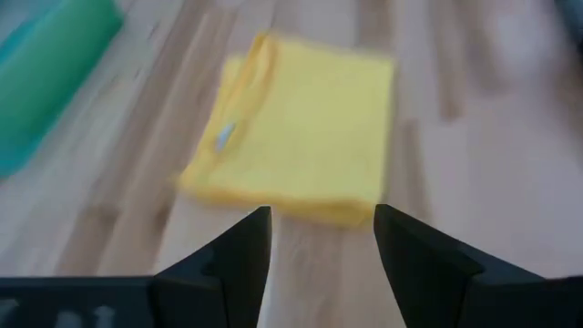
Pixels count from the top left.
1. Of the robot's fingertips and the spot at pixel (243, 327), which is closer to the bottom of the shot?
The spot at pixel (243, 327)
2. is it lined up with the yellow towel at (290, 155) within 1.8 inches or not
Yes
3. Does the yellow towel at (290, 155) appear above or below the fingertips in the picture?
Above
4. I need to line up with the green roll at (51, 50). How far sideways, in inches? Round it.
10 inches left
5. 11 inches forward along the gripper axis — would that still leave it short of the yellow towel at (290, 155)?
No
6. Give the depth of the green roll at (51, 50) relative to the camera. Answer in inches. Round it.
~12 inches
